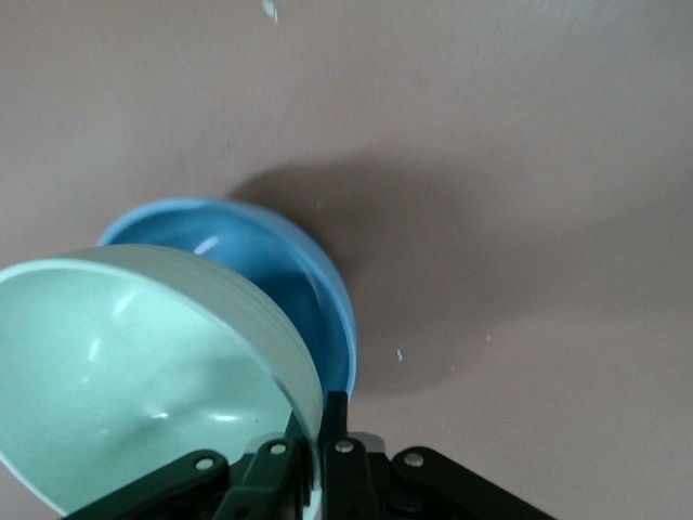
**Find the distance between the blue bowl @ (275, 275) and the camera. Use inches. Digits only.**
8

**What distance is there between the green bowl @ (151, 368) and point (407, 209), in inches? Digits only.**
5

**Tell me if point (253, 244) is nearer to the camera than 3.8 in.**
Nope.

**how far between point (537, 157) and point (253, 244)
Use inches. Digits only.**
5

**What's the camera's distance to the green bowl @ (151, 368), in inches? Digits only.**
7

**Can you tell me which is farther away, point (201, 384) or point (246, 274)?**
point (246, 274)

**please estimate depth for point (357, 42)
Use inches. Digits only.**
7

